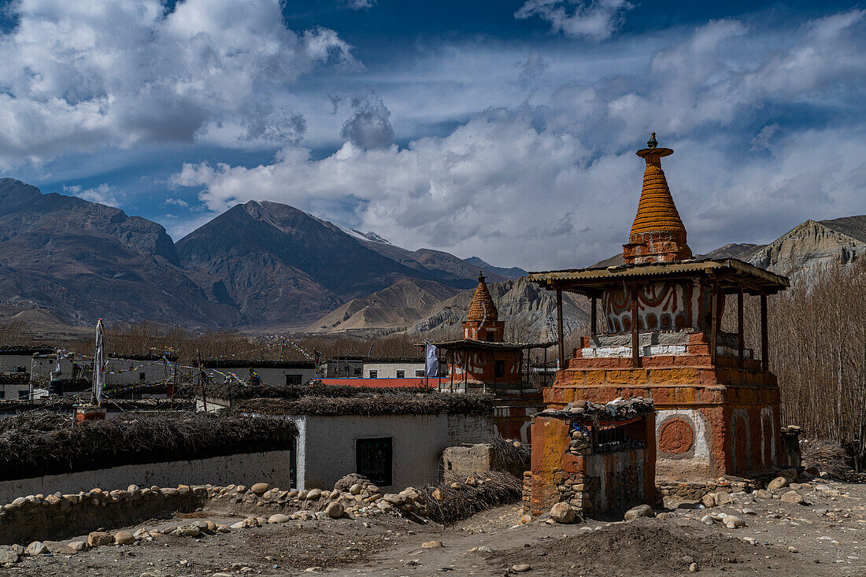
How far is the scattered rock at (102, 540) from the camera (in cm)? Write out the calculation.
Endpoints: (87, 541), (114, 537)
Real span ~ 38.7 cm
Span in the image = sqrt((114 - 87)**2 + (541 - 537)**2) = 27 px
Focal length ~ 740 px
Distance from the camera = focal length * real span / span in the image = 740 * 38.7 / 27 = 1060.7 cm
